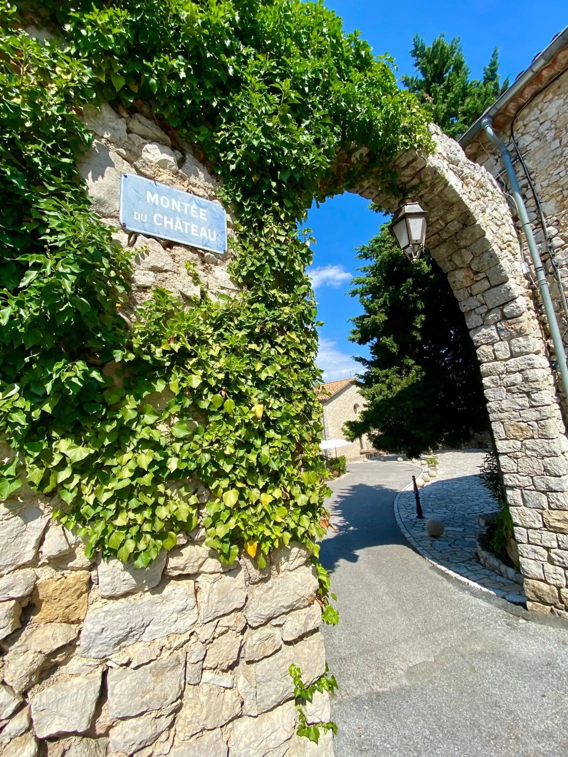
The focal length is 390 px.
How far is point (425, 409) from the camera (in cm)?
499.1
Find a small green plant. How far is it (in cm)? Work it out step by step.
Location: (500, 497)
Edge pixels: (488, 452), (506, 550)
Span in the image = √((506 - 488)² + (550 - 452)²) = 100 px
Physical span ≈ 110.5 cm
Distance from the camera = focal length · physical span / span in the image = 390 · 110.5 / 100 = 430.9 cm
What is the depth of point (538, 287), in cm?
333.1
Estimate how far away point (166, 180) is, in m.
1.837
